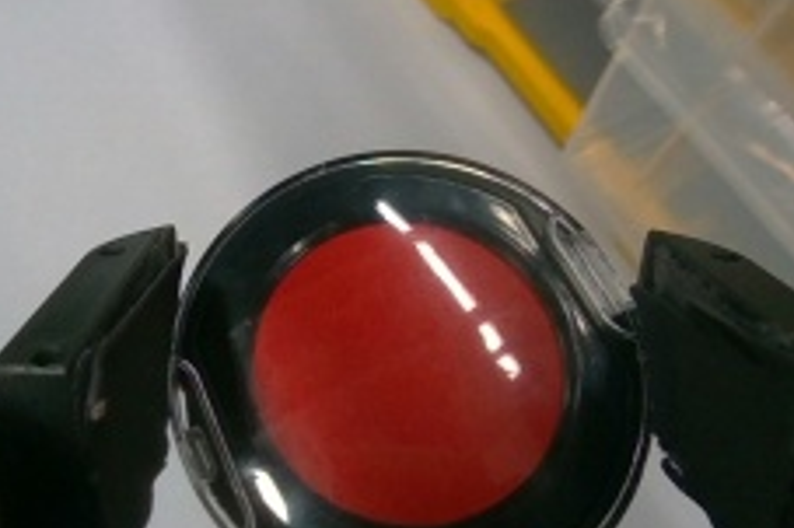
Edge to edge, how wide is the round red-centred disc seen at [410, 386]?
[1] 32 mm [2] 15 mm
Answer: 1
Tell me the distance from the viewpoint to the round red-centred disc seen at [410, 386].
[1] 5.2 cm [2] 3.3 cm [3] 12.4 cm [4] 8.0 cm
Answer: 4
